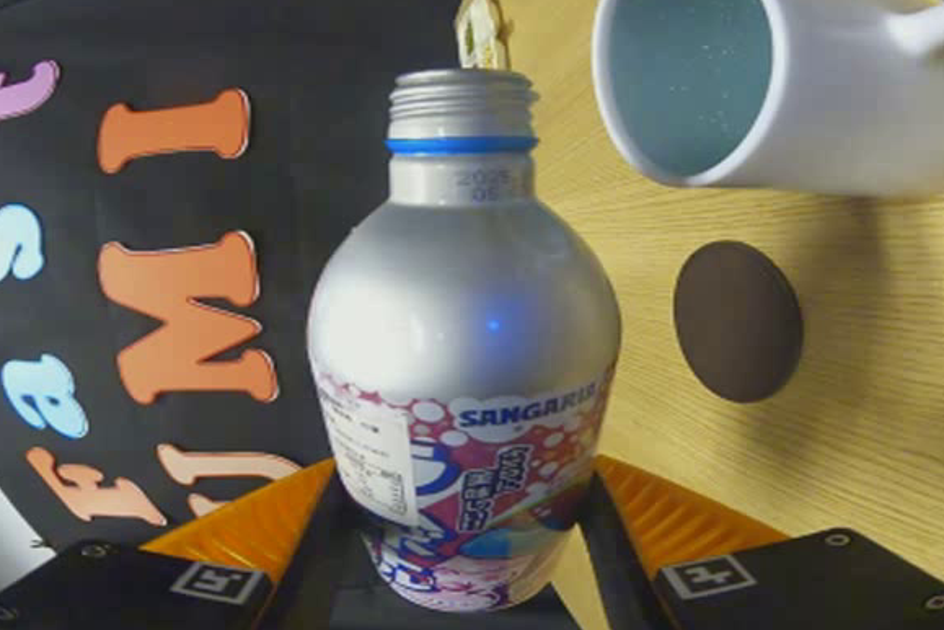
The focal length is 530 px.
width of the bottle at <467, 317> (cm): 6
